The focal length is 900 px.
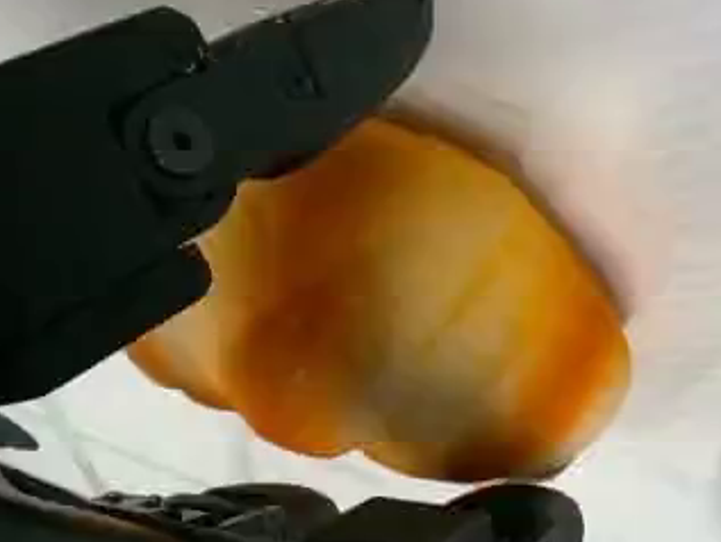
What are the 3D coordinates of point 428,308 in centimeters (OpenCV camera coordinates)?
(1.1, 0.6, 14.3)

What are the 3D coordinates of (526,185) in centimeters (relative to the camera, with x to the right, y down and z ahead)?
(2.9, -1.4, 15.5)

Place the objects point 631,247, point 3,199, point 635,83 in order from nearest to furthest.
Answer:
point 3,199, point 635,83, point 631,247

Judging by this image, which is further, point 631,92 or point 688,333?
point 688,333

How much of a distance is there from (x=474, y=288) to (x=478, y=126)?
0.086 feet

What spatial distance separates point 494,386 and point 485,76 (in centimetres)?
5.0

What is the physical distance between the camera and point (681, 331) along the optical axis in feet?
0.553

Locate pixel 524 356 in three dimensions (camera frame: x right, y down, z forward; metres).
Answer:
(0.028, 0.015, 0.150)

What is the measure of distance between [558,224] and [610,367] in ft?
0.091

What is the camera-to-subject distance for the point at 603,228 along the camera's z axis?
0.155 metres

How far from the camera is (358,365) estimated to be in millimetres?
145

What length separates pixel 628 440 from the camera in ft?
0.689

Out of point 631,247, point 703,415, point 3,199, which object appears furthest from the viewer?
point 703,415

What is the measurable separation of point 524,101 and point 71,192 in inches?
3.18

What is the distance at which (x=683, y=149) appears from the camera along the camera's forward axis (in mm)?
135

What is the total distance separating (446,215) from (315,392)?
3.6 cm

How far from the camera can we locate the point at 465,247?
0.466 feet

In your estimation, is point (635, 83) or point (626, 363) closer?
point (635, 83)

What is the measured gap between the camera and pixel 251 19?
15.1 centimetres

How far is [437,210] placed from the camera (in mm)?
138

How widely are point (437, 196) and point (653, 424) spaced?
0.095 m

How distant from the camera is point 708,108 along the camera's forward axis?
0.416 ft

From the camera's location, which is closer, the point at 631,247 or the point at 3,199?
the point at 3,199
